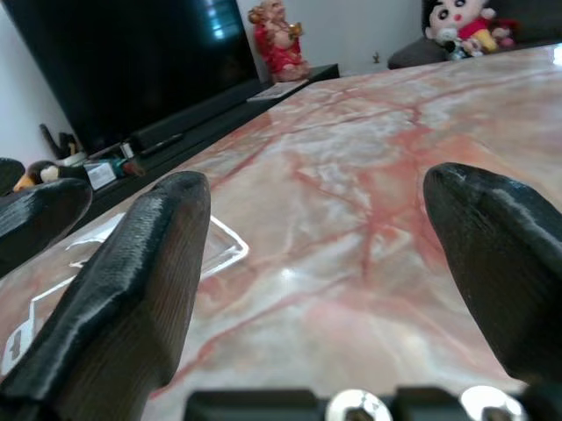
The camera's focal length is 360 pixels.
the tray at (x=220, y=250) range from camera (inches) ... 13.3
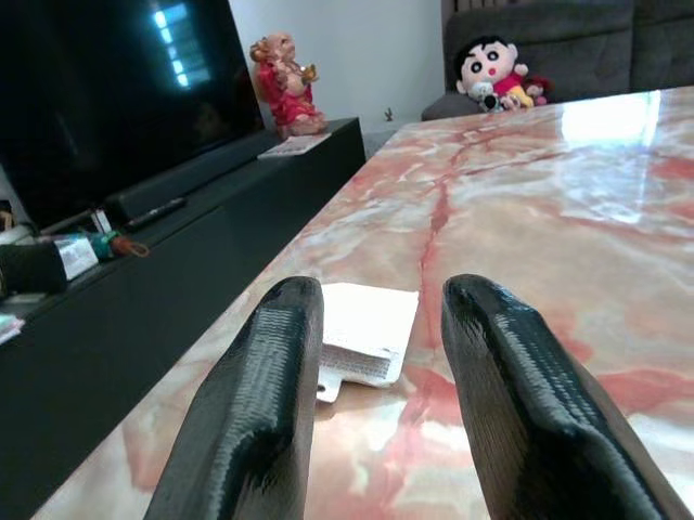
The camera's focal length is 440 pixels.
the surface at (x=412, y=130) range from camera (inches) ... 32.3
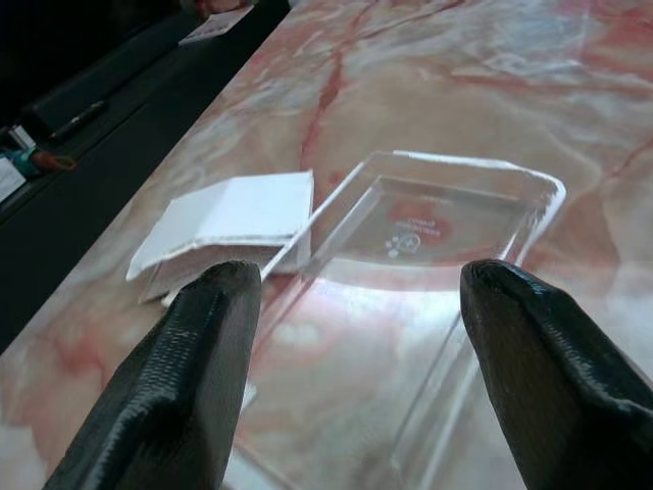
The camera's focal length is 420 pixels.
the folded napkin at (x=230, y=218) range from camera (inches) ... 9.6
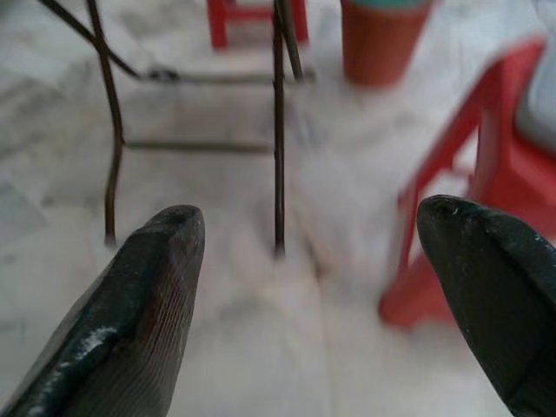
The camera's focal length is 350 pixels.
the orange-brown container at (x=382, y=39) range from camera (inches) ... 33.6
